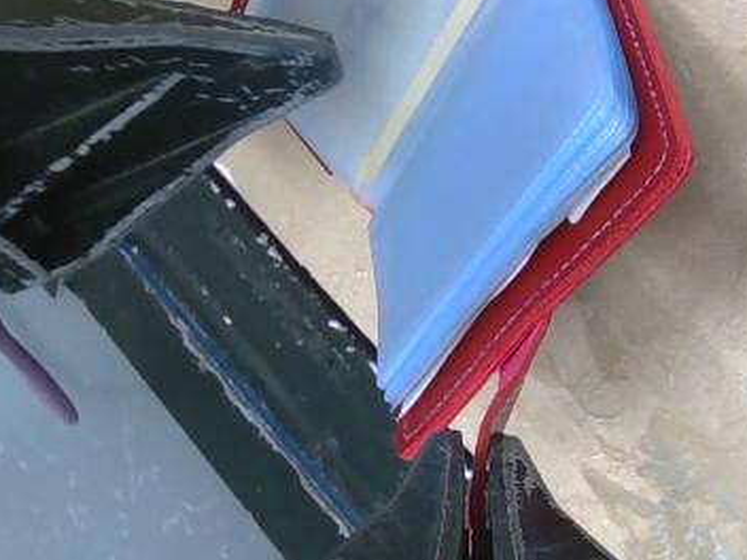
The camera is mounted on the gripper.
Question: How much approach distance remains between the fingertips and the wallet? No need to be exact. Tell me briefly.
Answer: That'd be 97 mm.

